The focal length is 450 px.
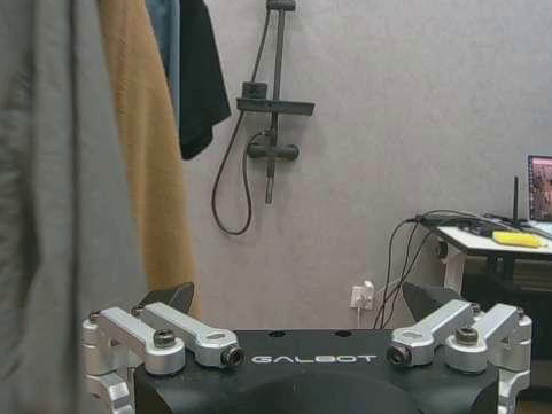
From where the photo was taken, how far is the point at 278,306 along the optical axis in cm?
181.6

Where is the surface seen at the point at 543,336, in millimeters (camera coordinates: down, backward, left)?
(454, -1597, -937)

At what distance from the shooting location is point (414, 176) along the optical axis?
5.651 ft

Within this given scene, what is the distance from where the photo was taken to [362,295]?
178.2cm

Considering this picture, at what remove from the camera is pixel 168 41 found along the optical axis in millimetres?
498

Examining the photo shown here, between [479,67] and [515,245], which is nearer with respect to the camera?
[515,245]

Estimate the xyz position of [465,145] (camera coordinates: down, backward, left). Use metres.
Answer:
(-0.235, -1.700, -0.716)

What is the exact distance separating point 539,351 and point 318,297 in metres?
0.80

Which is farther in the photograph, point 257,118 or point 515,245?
point 257,118

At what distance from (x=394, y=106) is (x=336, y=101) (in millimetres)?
216

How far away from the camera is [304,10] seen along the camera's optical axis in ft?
5.36

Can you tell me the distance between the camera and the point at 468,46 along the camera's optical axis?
64.62 inches

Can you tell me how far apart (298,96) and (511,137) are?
2.676 feet

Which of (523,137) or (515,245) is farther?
(523,137)

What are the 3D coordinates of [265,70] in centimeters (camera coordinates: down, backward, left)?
(-50.9, -166.7, 3.8)

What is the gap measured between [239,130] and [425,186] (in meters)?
0.74

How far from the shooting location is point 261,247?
1.78 metres

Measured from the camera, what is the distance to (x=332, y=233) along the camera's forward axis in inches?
69.43

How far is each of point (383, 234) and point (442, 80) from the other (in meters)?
0.62

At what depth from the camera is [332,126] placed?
5.572 ft

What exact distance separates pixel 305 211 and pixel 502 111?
82.6cm
